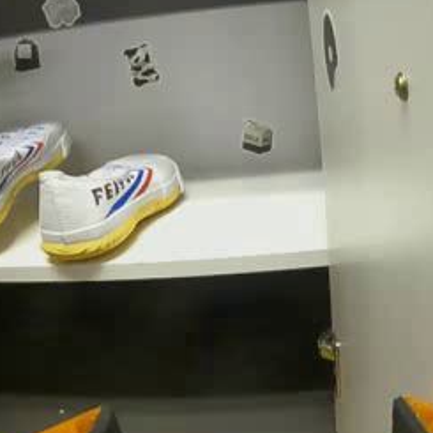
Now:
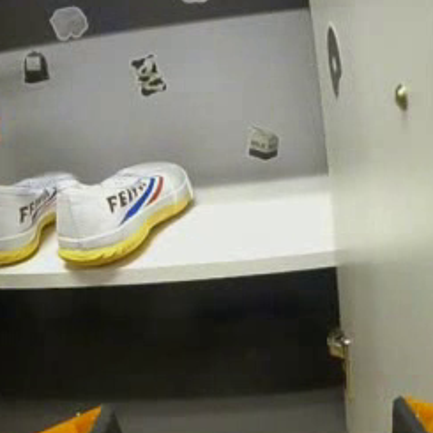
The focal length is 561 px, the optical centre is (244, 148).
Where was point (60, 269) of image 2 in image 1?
[43, 263]
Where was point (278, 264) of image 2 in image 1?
[269, 262]
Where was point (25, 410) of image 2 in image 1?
[10, 407]
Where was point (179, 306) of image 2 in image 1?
[166, 303]
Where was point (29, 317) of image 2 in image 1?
[20, 314]
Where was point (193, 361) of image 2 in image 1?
[180, 359]
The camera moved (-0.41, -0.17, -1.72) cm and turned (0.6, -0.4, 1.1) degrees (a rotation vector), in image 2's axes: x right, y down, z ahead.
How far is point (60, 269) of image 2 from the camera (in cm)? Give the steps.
Same point in image 1: (43, 263)
Lens distortion: too large to triangulate
Depth by eye ≈ 43.9 cm
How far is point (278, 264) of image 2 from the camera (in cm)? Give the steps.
Same point in image 1: (269, 262)
Lens distortion: too large to triangulate
Depth by eye ≈ 41.6 cm
